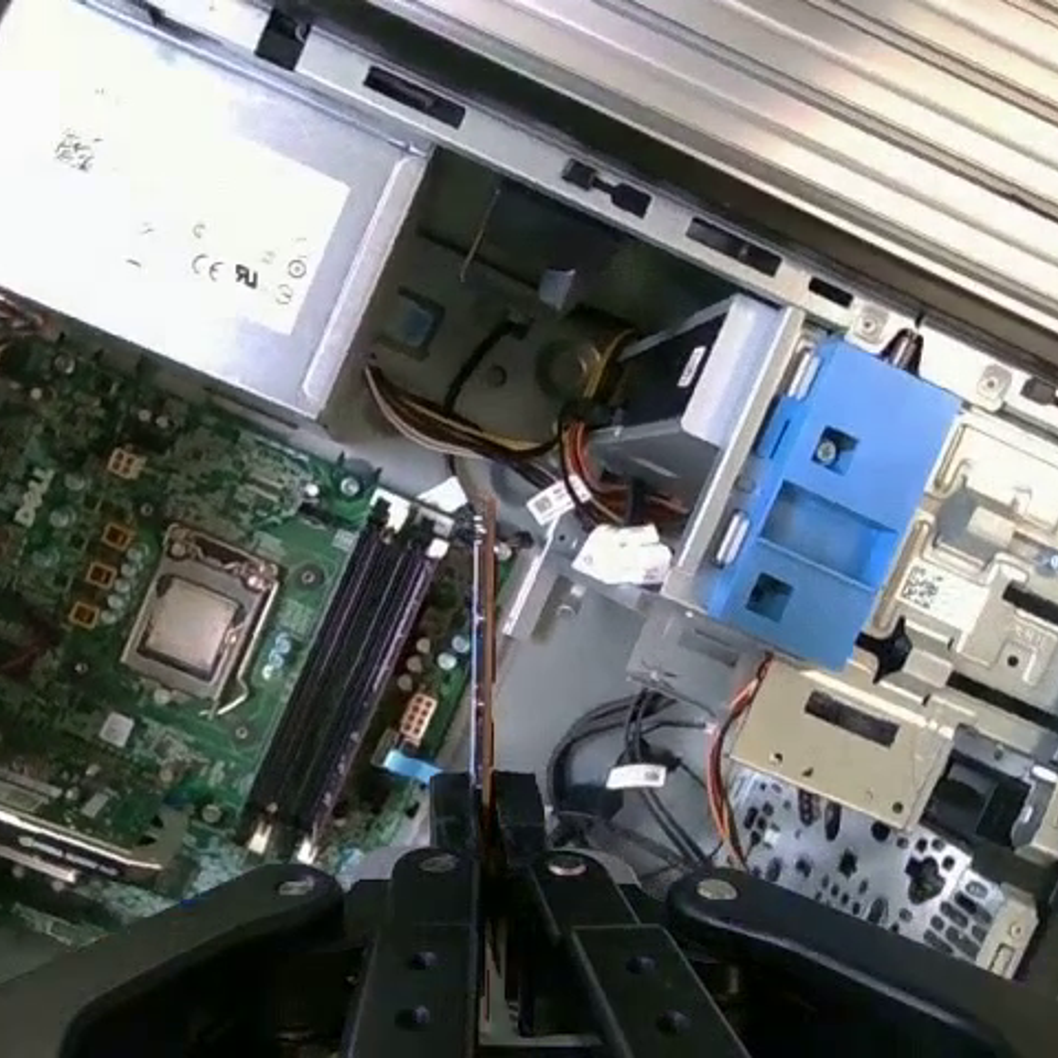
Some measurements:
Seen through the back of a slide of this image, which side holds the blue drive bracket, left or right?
Left

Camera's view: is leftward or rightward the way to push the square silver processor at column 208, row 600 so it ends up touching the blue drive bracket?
Rightward

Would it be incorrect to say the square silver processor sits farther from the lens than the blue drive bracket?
No

